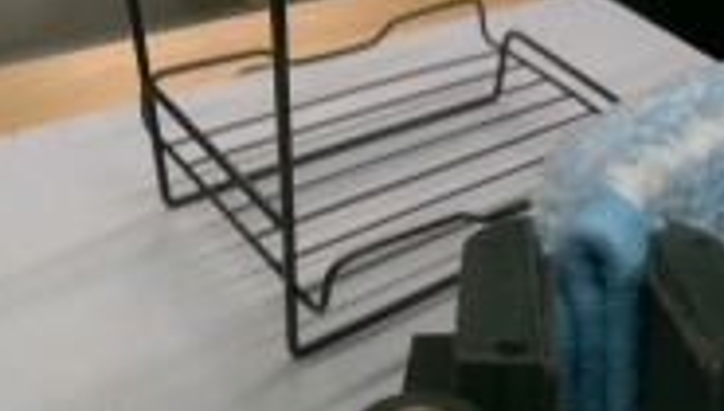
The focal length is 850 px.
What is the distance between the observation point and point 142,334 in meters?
0.334

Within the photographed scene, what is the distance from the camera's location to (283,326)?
0.340 metres

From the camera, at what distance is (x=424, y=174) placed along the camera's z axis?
1.395ft

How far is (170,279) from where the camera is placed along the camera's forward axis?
1.172 ft

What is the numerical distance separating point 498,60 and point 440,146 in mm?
85

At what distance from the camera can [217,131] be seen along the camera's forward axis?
0.442 metres

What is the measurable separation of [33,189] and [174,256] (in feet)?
0.254

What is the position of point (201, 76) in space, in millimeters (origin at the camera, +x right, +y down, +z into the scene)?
(-91, -75, 523)

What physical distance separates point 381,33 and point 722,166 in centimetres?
47.3

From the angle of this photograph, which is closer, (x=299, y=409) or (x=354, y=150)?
(x=299, y=409)

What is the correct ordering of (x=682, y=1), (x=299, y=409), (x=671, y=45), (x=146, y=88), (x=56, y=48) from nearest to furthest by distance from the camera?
1. (x=299, y=409)
2. (x=146, y=88)
3. (x=671, y=45)
4. (x=682, y=1)
5. (x=56, y=48)

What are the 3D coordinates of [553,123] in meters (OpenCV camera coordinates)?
(0.108, -0.046, 0.470)

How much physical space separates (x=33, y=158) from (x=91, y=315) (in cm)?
10.9

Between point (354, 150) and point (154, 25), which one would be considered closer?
point (354, 150)

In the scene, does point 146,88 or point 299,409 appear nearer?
point 299,409

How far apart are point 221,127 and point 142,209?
74mm

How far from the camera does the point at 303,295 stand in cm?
34.6

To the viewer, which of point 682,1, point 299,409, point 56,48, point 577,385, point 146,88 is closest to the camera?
point 577,385

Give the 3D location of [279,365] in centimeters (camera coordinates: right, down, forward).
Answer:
(-2.9, 6.0, 32.3)

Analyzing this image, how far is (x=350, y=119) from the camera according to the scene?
46.0 cm

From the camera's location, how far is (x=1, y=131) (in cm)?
46.7

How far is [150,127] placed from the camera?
1.208ft

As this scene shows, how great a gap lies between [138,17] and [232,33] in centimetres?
22.5
